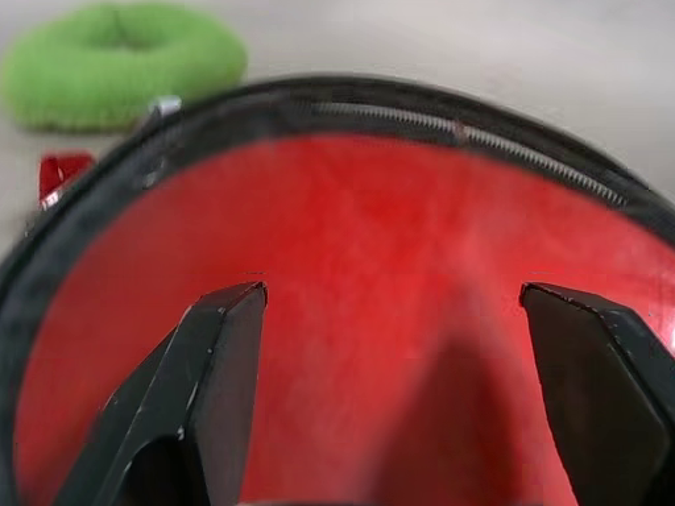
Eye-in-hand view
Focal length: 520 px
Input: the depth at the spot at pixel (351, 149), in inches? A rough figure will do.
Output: ~6 inches.
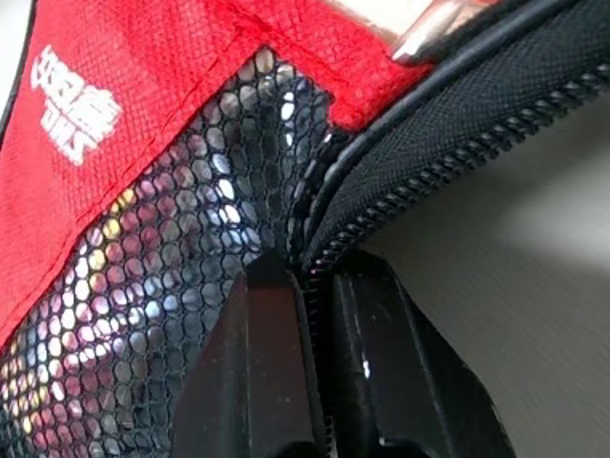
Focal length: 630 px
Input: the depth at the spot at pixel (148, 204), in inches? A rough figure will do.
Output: ~4 inches.
